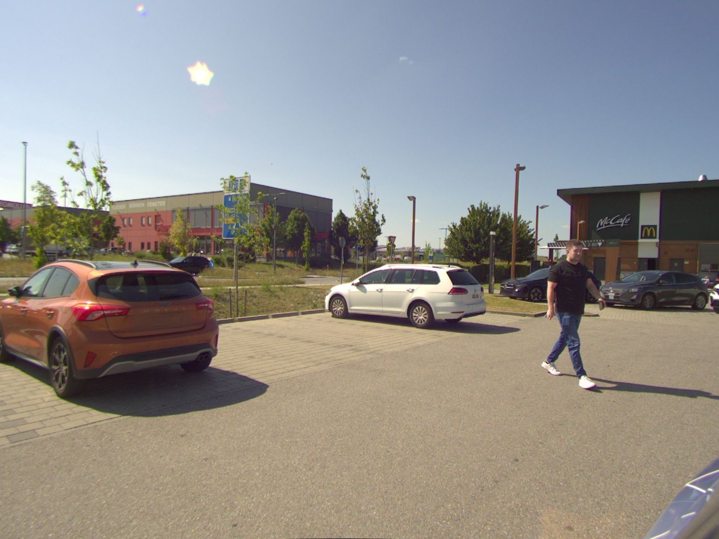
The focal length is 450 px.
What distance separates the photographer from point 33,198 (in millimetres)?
36024

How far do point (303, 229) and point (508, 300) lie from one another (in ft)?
154

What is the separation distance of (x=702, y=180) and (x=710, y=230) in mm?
4691

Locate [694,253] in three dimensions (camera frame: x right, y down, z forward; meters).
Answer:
(31.58, -1.47, 43.39)

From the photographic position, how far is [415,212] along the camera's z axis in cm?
3120

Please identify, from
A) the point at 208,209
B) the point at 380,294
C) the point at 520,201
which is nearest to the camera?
the point at 380,294

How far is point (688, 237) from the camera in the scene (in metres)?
43.6

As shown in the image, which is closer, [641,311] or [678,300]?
[641,311]

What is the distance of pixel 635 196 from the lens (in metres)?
45.8

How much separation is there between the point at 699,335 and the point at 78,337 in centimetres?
1166

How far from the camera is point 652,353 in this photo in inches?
302

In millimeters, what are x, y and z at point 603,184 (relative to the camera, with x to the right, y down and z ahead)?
(24415, -8196, 45693)

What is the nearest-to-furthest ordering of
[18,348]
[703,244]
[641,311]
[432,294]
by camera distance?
[18,348]
[432,294]
[641,311]
[703,244]

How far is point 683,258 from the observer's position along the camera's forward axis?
144 ft

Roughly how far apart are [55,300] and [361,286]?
24.8ft

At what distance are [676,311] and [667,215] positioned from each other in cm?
3512

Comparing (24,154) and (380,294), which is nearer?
(380,294)

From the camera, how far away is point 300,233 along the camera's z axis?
61158 millimetres

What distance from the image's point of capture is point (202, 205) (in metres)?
76.0

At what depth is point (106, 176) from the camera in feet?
42.2

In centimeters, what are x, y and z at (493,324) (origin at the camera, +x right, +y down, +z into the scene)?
(336, 132, 1140)

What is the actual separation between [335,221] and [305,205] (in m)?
6.65

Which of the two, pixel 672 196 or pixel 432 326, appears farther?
pixel 672 196
